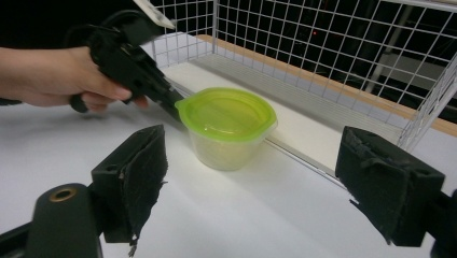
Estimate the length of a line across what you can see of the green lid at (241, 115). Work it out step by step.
Actual size ≈ 10.7 cm
Endpoints: (179, 110), (276, 118)
Apparent size = √((276 − 179)² + (118 − 110)²) = 97 px
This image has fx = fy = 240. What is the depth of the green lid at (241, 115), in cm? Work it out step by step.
Distance = focal length × actual size ÷ apparent size = 240 × 10.7 ÷ 97 = 26.5 cm
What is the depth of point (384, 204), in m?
0.071
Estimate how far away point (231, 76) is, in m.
0.444
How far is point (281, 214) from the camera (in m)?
0.235
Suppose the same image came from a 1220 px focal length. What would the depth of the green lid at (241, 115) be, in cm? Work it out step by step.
Distance = focal length × actual size ÷ apparent size = 1220 × 10.7 ÷ 97 = 134.6 cm
